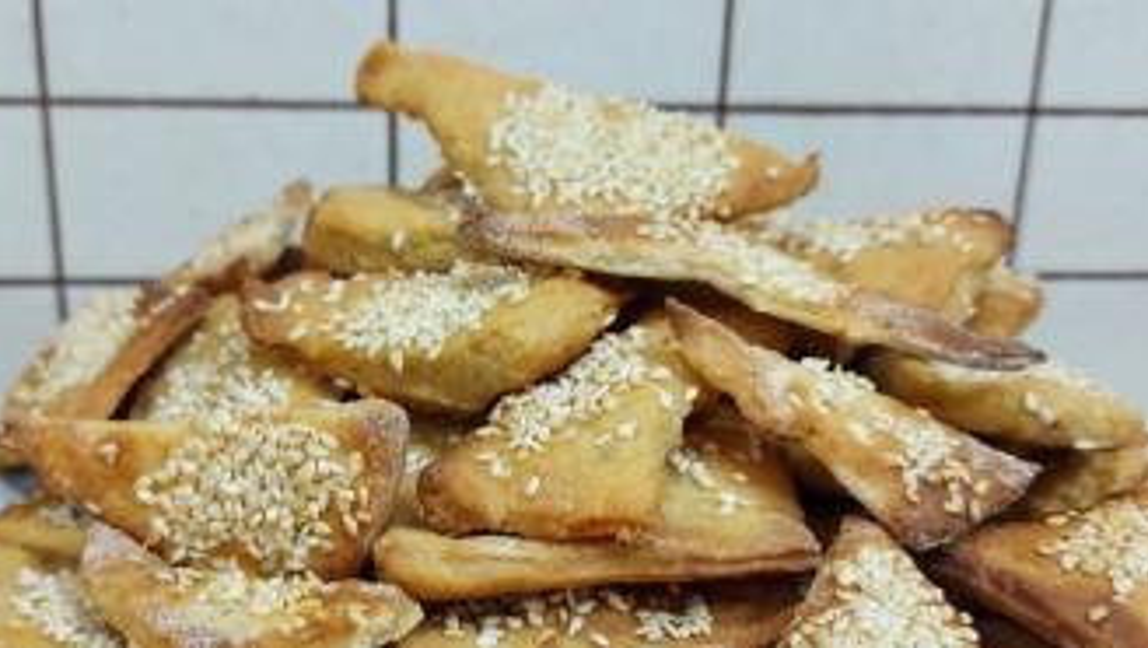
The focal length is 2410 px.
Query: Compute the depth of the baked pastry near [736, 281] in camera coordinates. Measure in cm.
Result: about 46.3cm
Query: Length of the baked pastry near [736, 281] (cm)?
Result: about 11.3cm
